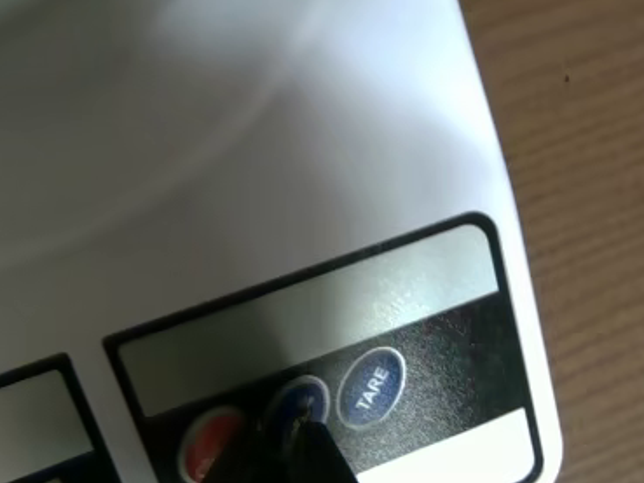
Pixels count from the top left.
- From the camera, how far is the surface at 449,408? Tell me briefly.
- Close to 0.103 metres.
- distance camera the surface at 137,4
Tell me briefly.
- Roughly 0.089 metres.
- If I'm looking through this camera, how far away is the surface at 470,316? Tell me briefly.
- Estimated at 0.102 metres.
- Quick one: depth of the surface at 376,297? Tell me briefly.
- Looks like 0.096 metres.
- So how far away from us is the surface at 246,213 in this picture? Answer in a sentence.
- The depth is 0.090 metres.
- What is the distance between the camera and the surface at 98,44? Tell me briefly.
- Estimated at 0.087 metres.
